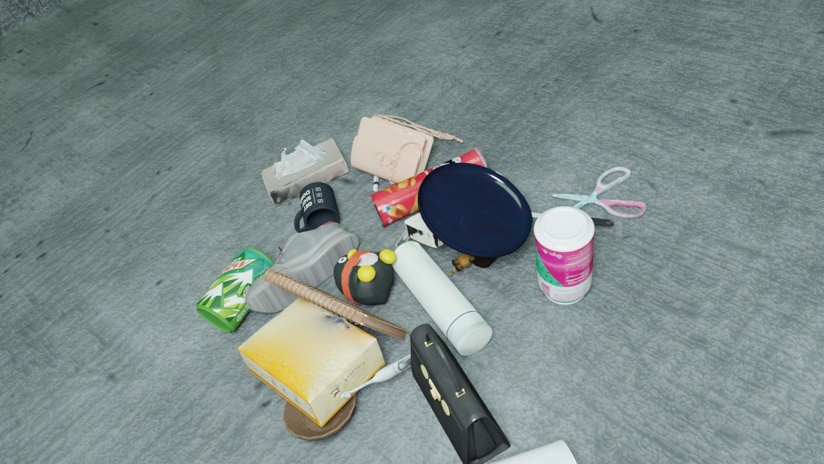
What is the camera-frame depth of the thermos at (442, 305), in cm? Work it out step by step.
Edges: (397, 246), (481, 349)
Physical size parallel to the image plane ~ 22.5 cm
Size in the image = sqrt((481 - 397)**2 + (349 - 246)**2) = 133 px
Focal length ~ 590 px
Distance = focal length * physical size / size in the image = 590 * 22.5 / 133 = 99.8 cm
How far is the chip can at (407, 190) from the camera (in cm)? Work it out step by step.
Edges: (376, 211), (485, 163)
Physical size parallel to the image plane ~ 23.5 cm
Size in the image = sqrt((485 - 376)**2 + (211 - 163)**2) = 119 px
Distance = focal length * physical size / size in the image = 590 * 23.5 / 119 = 116.5 cm
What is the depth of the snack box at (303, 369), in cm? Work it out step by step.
Edges: (265, 324), (345, 404)
Physical size parallel to the image plane ~ 18.2 cm
Size in the image = sqrt((345 - 265)**2 + (404 - 324)**2) = 113 px
Distance = focal length * physical size / size in the image = 590 * 18.2 / 113 = 95.0 cm
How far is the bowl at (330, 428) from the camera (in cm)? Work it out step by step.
Edges: (282, 419), (353, 412)
Physical size parallel to the image plane ~ 11.1 cm
Size in the image = sqrt((353 - 282)**2 + (419 - 412)**2) = 71 px
Distance = focal length * physical size / size in the image = 590 * 11.1 / 71 = 92.2 cm
